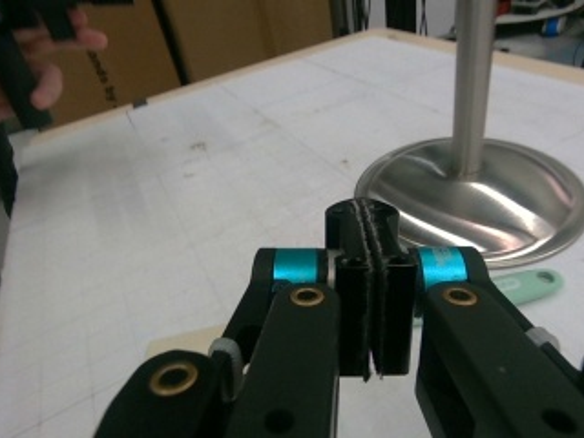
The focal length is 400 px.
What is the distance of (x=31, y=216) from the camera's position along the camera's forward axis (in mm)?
350

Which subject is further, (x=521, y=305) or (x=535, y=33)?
(x=535, y=33)

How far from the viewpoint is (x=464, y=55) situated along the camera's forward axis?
0.690ft

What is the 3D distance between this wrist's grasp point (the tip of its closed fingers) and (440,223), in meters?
0.140

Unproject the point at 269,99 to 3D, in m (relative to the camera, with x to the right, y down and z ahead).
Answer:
(-0.026, -0.140, 0.467)

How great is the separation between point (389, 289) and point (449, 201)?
0.629 ft

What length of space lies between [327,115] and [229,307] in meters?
0.245

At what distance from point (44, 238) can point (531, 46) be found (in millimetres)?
2716

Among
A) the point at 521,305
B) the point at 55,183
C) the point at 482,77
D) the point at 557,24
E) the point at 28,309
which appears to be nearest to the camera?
the point at 521,305

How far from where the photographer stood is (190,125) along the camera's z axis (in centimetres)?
44.9

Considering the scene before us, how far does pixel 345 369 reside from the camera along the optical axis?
78mm

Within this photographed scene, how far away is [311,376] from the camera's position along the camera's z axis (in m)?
0.051

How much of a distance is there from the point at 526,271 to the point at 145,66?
75.98 inches

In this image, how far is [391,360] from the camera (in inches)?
3.01

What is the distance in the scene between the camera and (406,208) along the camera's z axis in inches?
9.86

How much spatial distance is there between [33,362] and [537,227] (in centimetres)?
28.7

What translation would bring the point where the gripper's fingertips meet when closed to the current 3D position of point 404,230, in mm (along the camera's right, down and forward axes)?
(52, 1, 126)

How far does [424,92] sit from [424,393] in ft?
1.286

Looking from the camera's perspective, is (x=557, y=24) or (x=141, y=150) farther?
(x=557, y=24)

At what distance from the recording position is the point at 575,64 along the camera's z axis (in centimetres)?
193.2

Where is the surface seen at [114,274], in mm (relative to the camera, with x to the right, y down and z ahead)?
(-116, 36, 267)

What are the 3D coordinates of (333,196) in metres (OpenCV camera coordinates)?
(0.031, -0.017, 0.289)

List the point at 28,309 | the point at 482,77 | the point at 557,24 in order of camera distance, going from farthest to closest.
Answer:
the point at 557,24 > the point at 28,309 > the point at 482,77

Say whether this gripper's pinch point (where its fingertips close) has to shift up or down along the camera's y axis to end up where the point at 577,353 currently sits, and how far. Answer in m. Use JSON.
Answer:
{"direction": "down", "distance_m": 0.052}

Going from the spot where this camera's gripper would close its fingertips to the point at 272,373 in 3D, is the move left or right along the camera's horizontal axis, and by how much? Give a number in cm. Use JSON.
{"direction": "left", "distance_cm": 1.9}

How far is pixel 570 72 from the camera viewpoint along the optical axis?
1.261ft

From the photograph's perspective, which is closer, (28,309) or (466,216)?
(466,216)
